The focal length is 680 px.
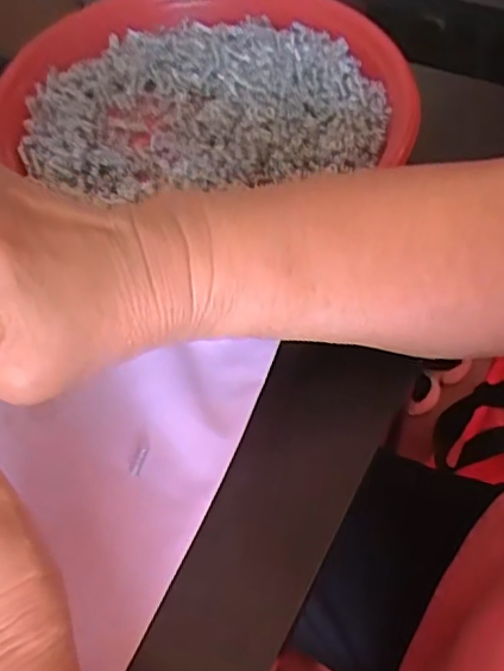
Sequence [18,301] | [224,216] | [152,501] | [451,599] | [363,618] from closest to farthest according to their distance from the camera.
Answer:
[18,301] < [224,216] < [152,501] < [451,599] < [363,618]

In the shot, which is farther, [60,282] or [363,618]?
[363,618]

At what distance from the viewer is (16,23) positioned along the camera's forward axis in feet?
1.854

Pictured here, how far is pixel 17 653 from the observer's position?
0.610ft

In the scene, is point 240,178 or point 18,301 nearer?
point 18,301

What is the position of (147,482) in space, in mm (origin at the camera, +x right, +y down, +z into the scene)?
(-46, 67, 299)

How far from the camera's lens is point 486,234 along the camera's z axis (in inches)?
11.40

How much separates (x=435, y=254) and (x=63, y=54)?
0.296m

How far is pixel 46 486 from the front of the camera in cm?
29.6

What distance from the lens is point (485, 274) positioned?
0.952 ft

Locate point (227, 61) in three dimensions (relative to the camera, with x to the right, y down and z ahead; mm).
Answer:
(-13, -157, 450)

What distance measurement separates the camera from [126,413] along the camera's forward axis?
317 millimetres

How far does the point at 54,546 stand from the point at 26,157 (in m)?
0.236

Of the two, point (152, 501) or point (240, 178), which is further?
point (240, 178)

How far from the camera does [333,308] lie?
0.276 meters

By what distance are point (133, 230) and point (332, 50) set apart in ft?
0.861

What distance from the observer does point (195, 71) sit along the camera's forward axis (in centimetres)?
46.1

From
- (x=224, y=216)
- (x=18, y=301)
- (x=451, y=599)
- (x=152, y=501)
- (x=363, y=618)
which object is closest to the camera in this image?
(x=18, y=301)

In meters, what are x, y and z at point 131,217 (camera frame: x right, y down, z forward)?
(-0.041, -0.038, 0.251)

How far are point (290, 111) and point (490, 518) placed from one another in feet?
0.905

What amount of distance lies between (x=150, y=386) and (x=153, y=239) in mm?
95

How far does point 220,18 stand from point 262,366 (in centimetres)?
27.3

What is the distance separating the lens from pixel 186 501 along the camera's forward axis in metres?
0.290
